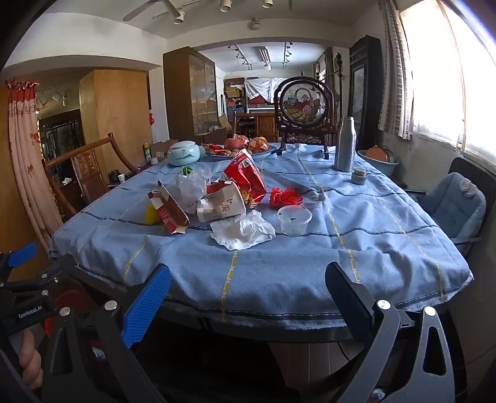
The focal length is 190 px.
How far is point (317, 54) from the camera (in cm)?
299.2
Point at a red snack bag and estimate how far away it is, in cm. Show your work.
Location: (241, 170)
Edge pixels: (233, 158), (261, 200)
Size in pixels = sqrt((261 - 233)^2 + (200 - 158)^2) = 50 px
Real size ≈ 10.2 cm
Depth = focal length * real size / size in pixels = 190 * 10.2 / 50 = 38.8 cm
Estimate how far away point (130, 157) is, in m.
2.070
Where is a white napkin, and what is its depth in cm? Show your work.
Location: (238, 232)
Edge pixels: (214, 239), (270, 223)
Size in pixels = sqrt((270 - 214)^2 + (239 - 223)^2) = 58 px
Real size ≈ 9.3 cm
Depth = focal length * real size / size in pixels = 190 * 9.3 / 58 = 30.5 cm
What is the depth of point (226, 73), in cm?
400.1
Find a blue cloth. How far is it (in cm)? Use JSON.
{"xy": [371, 228], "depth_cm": 30.2}
